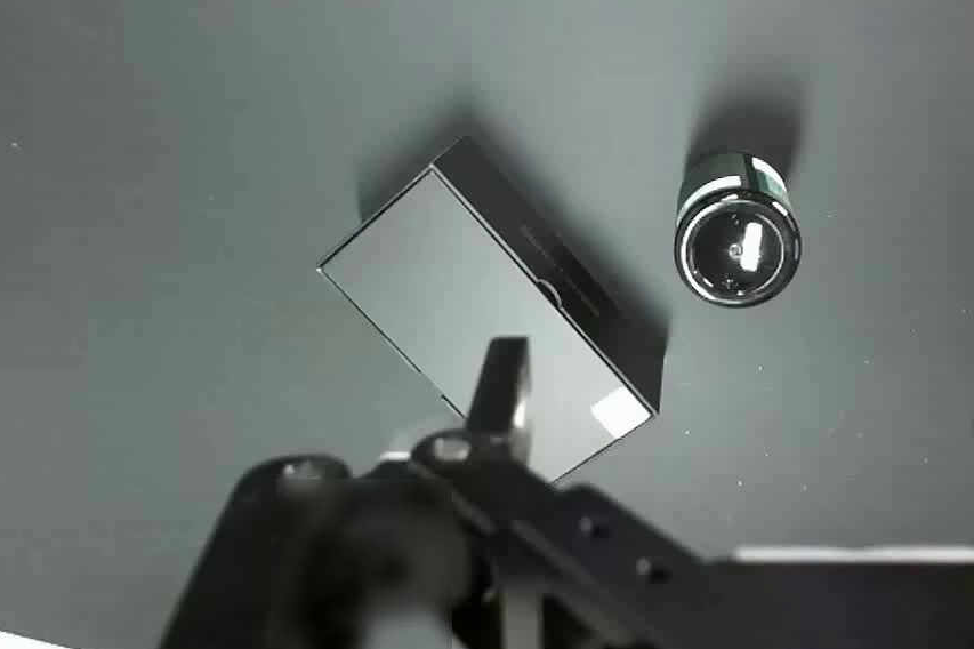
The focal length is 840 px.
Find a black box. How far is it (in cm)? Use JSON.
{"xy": [455, 269], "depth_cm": 48.2}
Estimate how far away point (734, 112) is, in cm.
50.7
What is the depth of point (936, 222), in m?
0.518
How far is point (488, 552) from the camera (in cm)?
9.9
